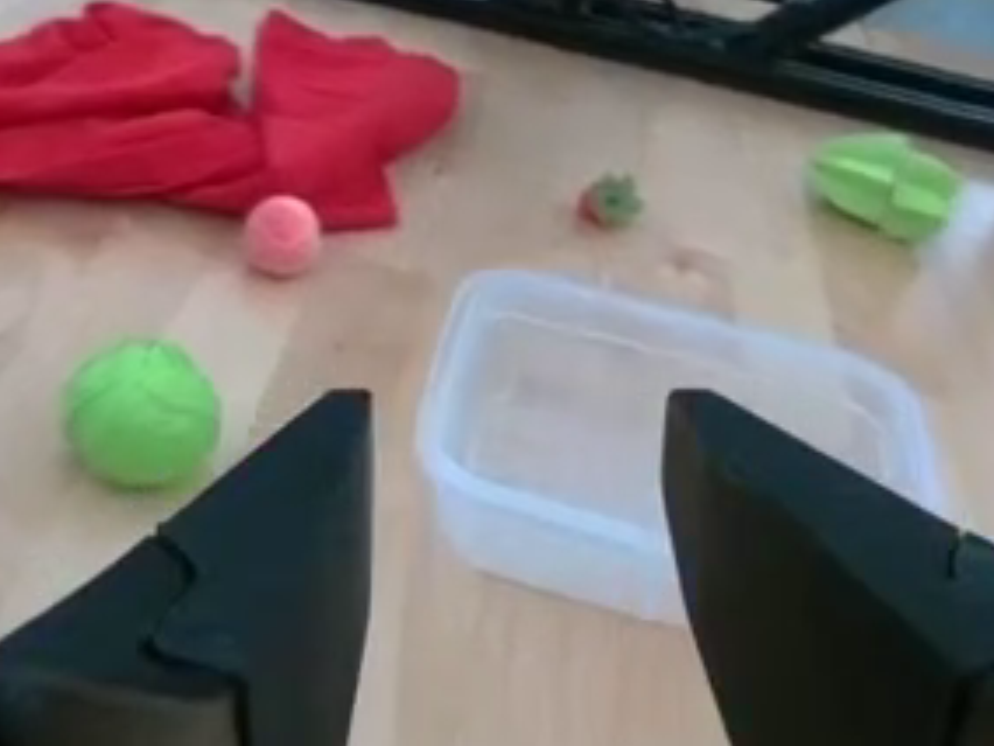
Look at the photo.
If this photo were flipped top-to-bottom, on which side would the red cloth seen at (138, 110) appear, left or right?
left

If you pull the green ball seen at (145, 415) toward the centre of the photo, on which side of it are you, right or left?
right

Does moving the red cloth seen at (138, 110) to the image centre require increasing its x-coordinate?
yes

